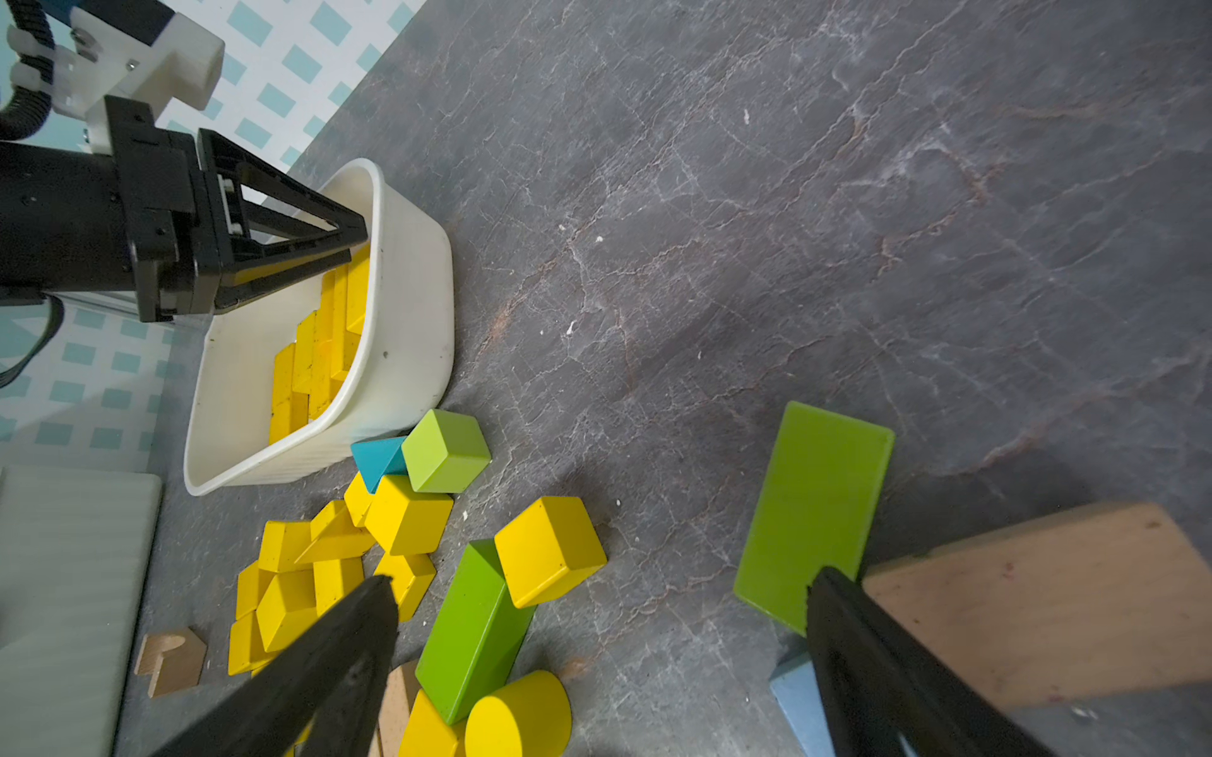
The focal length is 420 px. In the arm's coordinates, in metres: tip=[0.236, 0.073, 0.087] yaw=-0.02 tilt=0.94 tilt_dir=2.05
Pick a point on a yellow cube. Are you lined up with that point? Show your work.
Yellow cube: pixel (549, 547)
Where the gripper would land, going straight down: (715, 573)
Error right in the image ~ -0.055 m
Error up in the image ~ 0.008 m
Image right, in the arm's axes = (cos(yaw), sin(yaw)) = (cos(-0.02), sin(-0.02)) = (1.000, -0.020)
Image up, in the arm's axes = (-sin(yaw), cos(yaw)) = (0.020, 1.000)
Move = error right * image right + error up * image up = -0.055 * (1.000, -0.020) + 0.008 * (0.020, 1.000) = (-0.055, 0.009) m
Target = tip + move = (0.236, 0.073) + (-0.055, 0.009) = (0.181, 0.082) m
Distance to move = sqrt((-0.055)**2 + 0.009**2) = 0.056 m
Lined up (within 0.02 m)? 0.056 >= 0.02, so no
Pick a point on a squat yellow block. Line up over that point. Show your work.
Squat yellow block: pixel (410, 569)
Where the gripper would land, going straight down: (715, 573)
Error right in the image ~ -0.162 m
Error up in the image ~ -0.007 m
Image right, in the arm's axes = (cos(yaw), sin(yaw)) = (cos(-0.02), sin(-0.02)) = (1.000, -0.020)
Image up, in the arm's axes = (-sin(yaw), cos(yaw)) = (0.020, 1.000)
Move = error right * image right + error up * image up = -0.162 * (1.000, -0.020) + (-0.007) * (0.020, 1.000) = (-0.162, -0.004) m
Target = tip + move = (0.236, 0.073) + (-0.162, -0.004) = (0.074, 0.069) m
Distance to move = sqrt((-0.162)**2 + (-0.004)**2) = 0.162 m
Lined up before the move (within 0.02 m)? 0.162 >= 0.02, so no
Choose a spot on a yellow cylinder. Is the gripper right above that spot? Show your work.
Yellow cylinder: pixel (519, 723)
Where the gripper would land, going straight down: (715, 573)
Error right in the image ~ -0.069 m
Error up in the image ~ -0.050 m
Image right, in the arm's axes = (cos(yaw), sin(yaw)) = (cos(-0.02), sin(-0.02)) = (1.000, -0.020)
Image up, in the arm's axes = (-sin(yaw), cos(yaw)) = (0.020, 1.000)
Move = error right * image right + error up * image up = -0.069 * (1.000, -0.020) + (-0.050) * (0.020, 1.000) = (-0.070, -0.049) m
Target = tip + move = (0.236, 0.073) + (-0.070, -0.049) = (0.166, 0.024) m
Distance to move = sqrt((-0.070)**2 + (-0.049)**2) = 0.085 m
Lined up (within 0.02 m)? 0.085 >= 0.02, so no
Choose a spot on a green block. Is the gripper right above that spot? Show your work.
Green block: pixel (810, 529)
Where the gripper would land, going straight down: (715, 573)
Error right in the image ~ 0.039 m
Error up in the image ~ 0.016 m
Image right, in the arm's axes = (cos(yaw), sin(yaw)) = (cos(-0.02), sin(-0.02)) = (1.000, -0.020)
Image up, in the arm's axes = (-sin(yaw), cos(yaw)) = (0.020, 1.000)
Move = error right * image right + error up * image up = 0.039 * (1.000, -0.020) + 0.016 * (0.020, 1.000) = (0.039, 0.015) m
Target = tip + move = (0.236, 0.073) + (0.039, 0.015) = (0.275, 0.088) m
Distance to move = sqrt(0.039**2 + 0.015**2) = 0.042 m
Lined up (within 0.02 m)? 0.042 >= 0.02, so no
